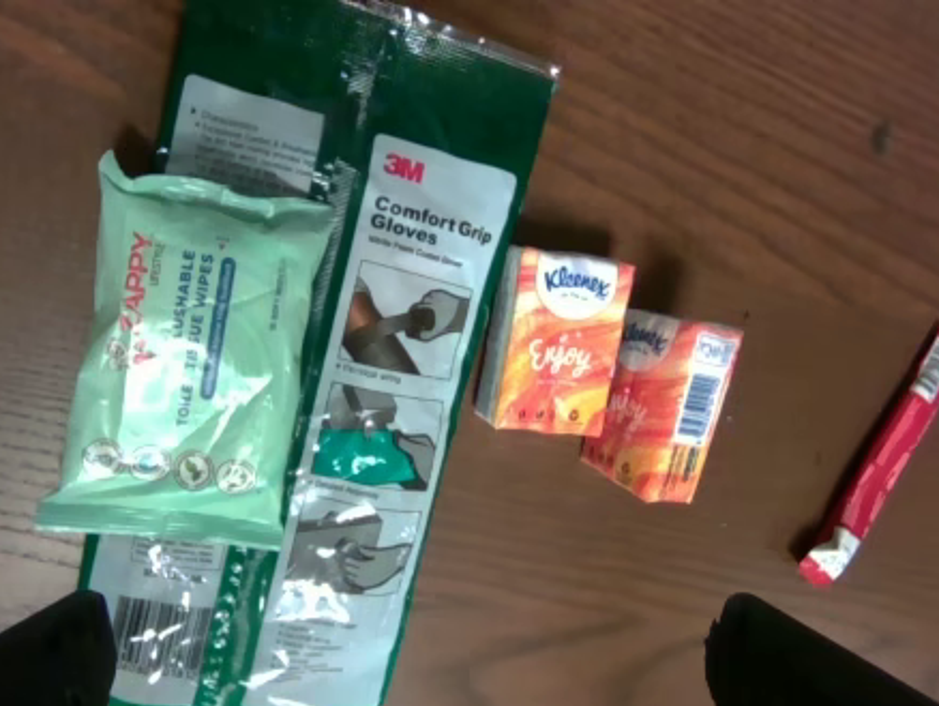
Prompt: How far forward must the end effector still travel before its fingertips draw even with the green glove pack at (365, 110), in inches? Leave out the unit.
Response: 8.0

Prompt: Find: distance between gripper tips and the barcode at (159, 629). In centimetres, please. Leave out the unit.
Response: 21.3

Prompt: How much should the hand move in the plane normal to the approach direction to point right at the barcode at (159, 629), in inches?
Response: left by 3.8, then down by 5.3

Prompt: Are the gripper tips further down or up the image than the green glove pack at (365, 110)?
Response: down

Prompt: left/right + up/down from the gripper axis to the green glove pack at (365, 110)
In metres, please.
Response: left by 0.015, then up by 0.051

